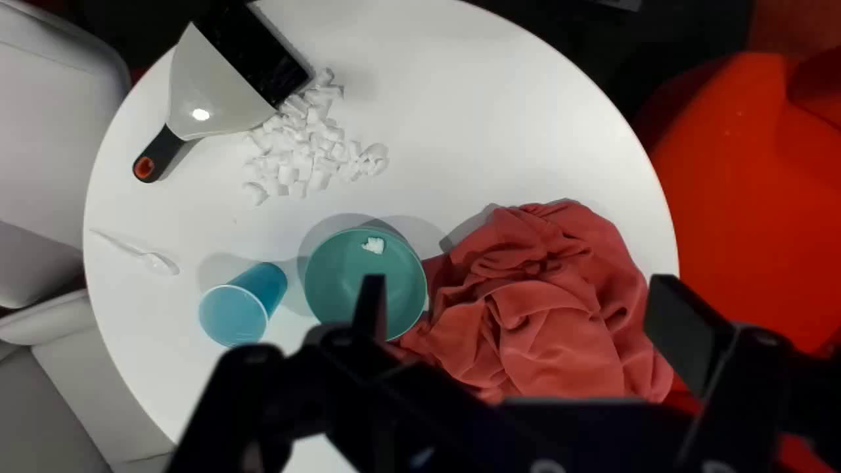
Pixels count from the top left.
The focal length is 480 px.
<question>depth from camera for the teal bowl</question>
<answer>717 mm.</answer>
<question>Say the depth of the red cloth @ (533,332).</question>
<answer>629 mm.</answer>
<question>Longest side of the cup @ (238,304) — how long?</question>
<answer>127 mm.</answer>
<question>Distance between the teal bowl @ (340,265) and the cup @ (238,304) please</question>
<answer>150 mm.</answer>
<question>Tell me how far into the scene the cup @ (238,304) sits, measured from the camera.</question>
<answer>662 mm.</answer>
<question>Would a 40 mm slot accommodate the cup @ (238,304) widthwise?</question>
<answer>No.</answer>
